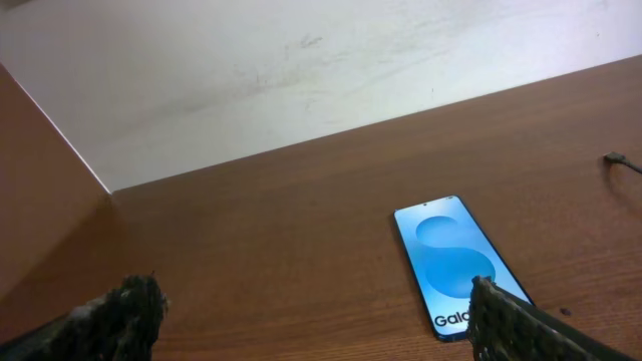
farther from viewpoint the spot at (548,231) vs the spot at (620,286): spot at (548,231)
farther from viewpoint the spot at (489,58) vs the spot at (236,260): spot at (489,58)
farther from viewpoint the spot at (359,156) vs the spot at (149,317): spot at (359,156)
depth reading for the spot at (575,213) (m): 0.306
